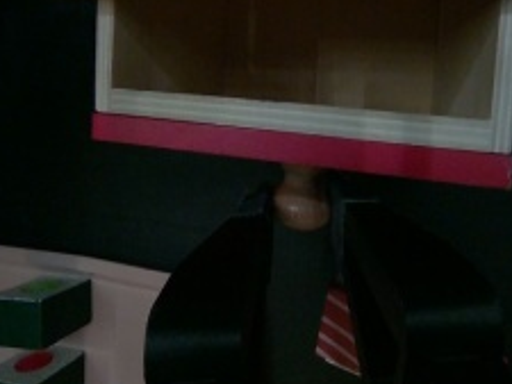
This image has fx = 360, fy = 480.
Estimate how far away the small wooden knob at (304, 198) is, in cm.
13.2
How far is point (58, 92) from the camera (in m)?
0.212
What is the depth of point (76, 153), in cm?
21.1
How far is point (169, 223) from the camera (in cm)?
20.2
